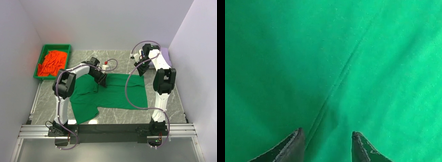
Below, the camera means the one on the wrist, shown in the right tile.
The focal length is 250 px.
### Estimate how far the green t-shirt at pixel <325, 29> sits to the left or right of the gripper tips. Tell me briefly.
Roughly 0.1cm left for the green t-shirt at pixel <325, 29>.

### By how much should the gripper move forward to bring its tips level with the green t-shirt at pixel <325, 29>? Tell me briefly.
The green t-shirt at pixel <325, 29>: 4.5cm.

